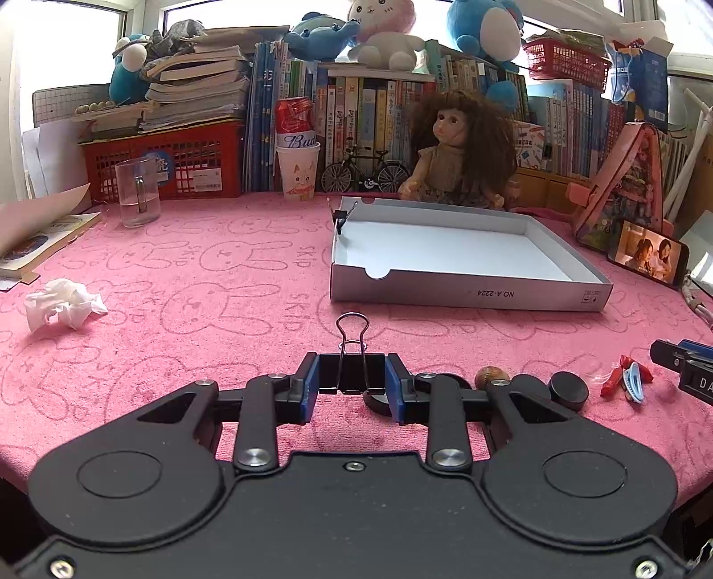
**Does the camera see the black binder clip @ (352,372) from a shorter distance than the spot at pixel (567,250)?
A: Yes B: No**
A

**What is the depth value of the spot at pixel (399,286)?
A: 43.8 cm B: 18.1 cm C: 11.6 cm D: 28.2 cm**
D

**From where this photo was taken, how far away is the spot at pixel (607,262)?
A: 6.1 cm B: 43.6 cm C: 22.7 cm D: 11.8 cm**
B

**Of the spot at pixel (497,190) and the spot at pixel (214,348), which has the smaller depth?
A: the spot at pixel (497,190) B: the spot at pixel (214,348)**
B

